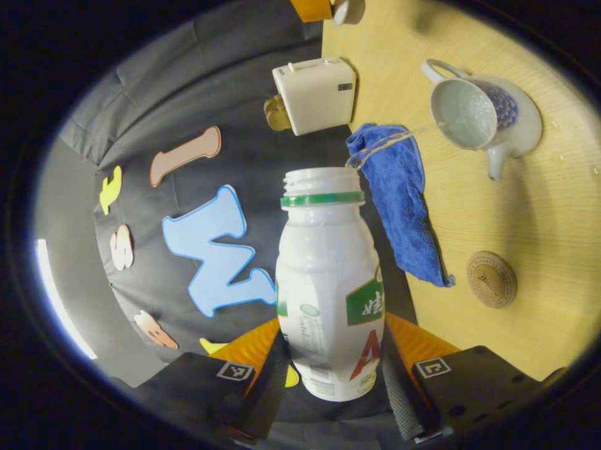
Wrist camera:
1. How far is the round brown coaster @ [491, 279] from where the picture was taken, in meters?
Somewhere near 0.177 m.
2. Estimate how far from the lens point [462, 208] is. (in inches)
Point [462, 208] sits about 8.7 in away.
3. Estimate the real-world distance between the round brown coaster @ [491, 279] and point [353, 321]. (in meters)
That's roughly 0.275 m.
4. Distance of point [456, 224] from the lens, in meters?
Somewhere near 0.248 m.
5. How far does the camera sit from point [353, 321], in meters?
Close to 0.081 m.
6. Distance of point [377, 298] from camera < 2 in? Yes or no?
no
